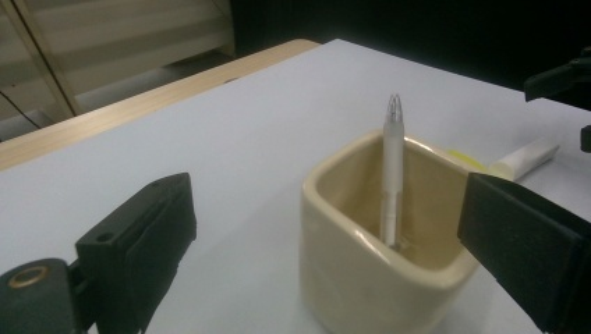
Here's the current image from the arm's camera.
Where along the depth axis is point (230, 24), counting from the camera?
approximately 174.7 centimeters

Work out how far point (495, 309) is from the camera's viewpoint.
approximately 20.9 centimeters

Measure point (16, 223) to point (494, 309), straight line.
approximately 38.4 centimeters

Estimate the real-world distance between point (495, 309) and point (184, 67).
approximately 199.5 centimeters

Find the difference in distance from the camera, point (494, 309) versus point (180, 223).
approximately 12.8 centimeters

